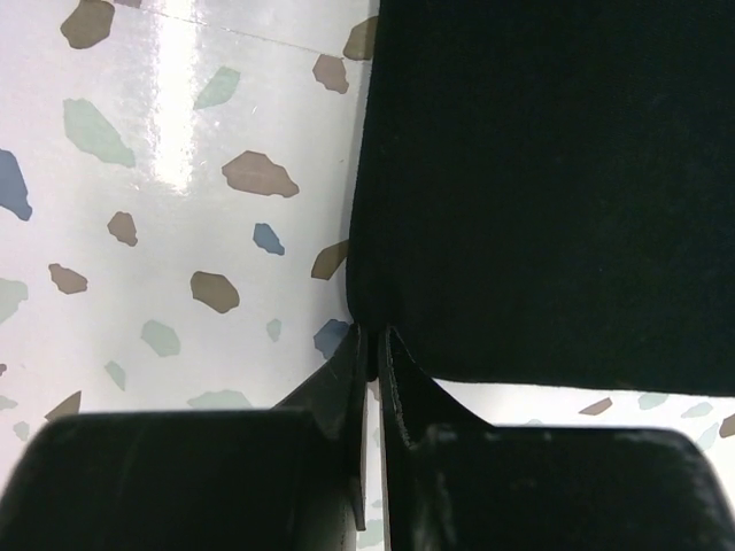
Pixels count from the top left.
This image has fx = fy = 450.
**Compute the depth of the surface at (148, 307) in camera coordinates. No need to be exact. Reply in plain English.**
The z-distance from the camera to the surface at (148, 307) is 5 in.

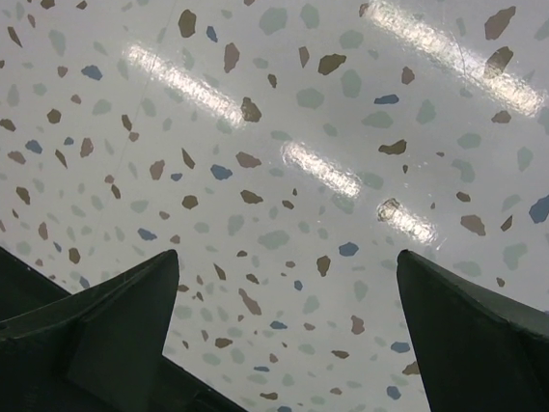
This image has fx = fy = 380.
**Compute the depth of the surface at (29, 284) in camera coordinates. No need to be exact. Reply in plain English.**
The z-distance from the camera to the surface at (29, 284) is 17 in.

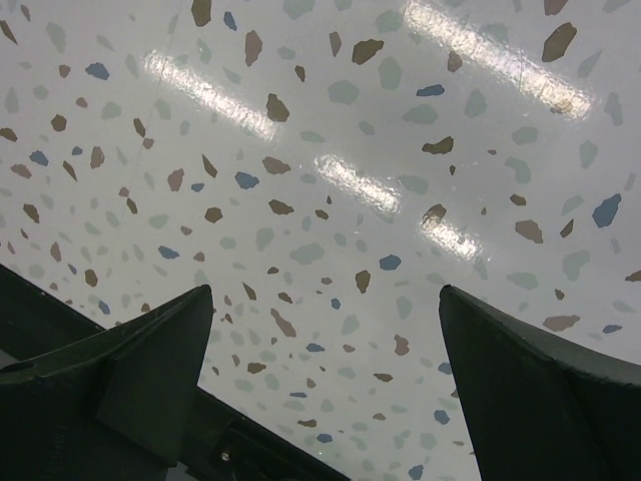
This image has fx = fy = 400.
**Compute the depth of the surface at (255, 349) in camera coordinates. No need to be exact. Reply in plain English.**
The z-distance from the camera to the surface at (255, 349) is 14 in.

